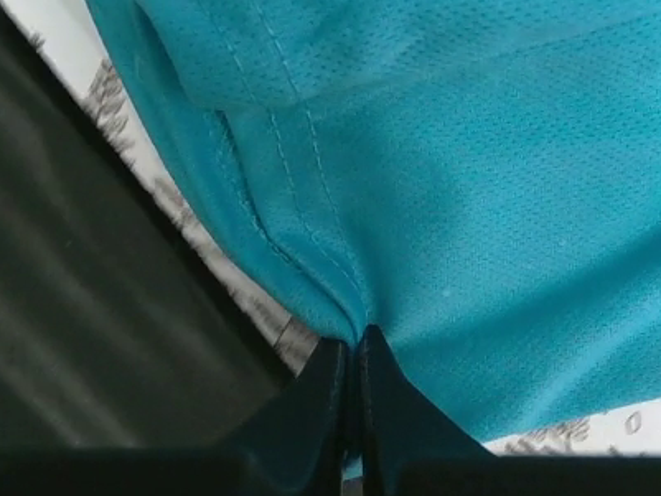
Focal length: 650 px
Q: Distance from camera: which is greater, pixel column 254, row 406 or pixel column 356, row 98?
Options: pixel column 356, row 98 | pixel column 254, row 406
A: pixel column 254, row 406
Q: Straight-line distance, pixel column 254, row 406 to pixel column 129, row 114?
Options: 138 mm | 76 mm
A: 76 mm
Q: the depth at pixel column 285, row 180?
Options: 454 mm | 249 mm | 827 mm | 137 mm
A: 137 mm
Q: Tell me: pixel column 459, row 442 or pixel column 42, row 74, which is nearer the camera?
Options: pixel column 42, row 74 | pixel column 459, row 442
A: pixel column 459, row 442
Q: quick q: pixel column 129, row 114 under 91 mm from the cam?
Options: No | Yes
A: No
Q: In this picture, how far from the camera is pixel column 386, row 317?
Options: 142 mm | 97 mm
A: 142 mm
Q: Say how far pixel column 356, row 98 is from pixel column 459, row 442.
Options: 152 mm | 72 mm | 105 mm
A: 72 mm
